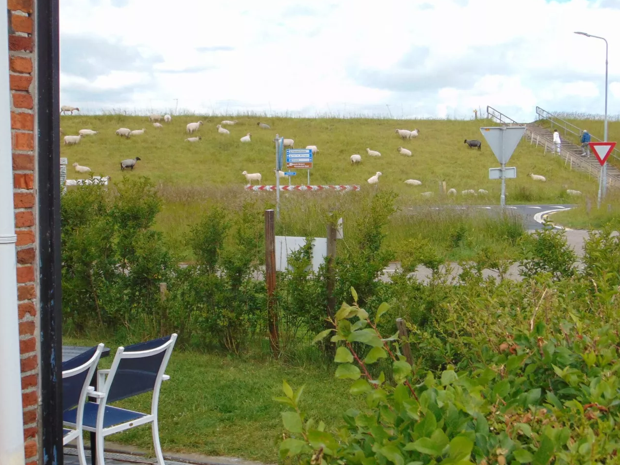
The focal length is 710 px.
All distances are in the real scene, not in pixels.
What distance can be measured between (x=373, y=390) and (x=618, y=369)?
92 cm

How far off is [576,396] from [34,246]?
2535mm

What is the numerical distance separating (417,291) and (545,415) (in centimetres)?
477

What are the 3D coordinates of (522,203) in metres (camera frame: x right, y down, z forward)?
(9.81, -1.35, 32.50)

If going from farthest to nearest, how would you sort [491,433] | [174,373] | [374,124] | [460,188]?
[374,124] > [460,188] > [174,373] > [491,433]

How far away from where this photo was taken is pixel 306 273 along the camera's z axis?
746 cm

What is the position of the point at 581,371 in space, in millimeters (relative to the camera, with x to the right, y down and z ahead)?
(987, 503, 2556)

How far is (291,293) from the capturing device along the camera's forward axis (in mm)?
7553

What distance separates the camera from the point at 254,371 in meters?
7.39

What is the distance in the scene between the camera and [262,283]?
7888 millimetres

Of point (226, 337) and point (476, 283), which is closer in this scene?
point (476, 283)

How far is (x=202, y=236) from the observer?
7947 millimetres

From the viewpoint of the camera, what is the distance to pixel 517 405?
2.16 meters

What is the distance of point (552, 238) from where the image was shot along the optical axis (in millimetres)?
6566

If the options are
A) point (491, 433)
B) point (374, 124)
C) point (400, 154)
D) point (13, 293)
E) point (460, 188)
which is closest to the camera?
point (491, 433)

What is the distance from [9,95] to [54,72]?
0.99ft

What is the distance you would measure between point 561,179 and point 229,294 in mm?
36188

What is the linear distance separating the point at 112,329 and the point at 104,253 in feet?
3.18

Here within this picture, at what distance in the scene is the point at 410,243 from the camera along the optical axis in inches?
283

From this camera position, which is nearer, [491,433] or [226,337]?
[491,433]

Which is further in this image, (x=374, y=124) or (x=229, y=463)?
(x=374, y=124)

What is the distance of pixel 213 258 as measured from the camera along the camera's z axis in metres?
8.05

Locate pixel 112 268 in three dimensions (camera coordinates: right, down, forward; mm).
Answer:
(-2348, 424, 8494)
